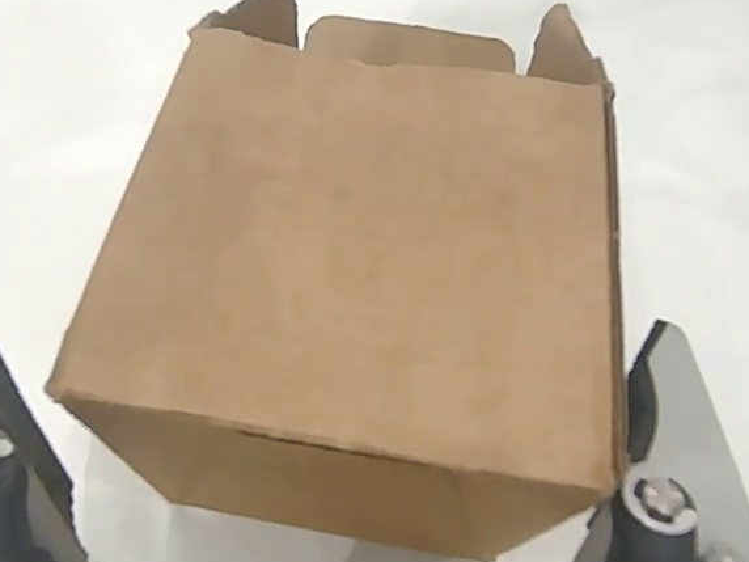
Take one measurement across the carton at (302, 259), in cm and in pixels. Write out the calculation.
Physical size ≈ 8.5 cm
Opposite edges: (105, 237), (620, 296)
Apparent size = sqrt((620 - 105)^2 + (296 - 237)^2) = 518 px
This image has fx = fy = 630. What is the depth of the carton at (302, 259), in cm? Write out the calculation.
Distance = focal length * physical size / apparent size = 630 * 8.5 / 518 = 10.3 cm
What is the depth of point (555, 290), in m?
0.099
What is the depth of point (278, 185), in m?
0.110
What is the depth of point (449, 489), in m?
0.098
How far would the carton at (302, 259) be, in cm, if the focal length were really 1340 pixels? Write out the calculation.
Distance = focal length * physical size / apparent size = 1340 * 8.5 / 518 = 22.0 cm
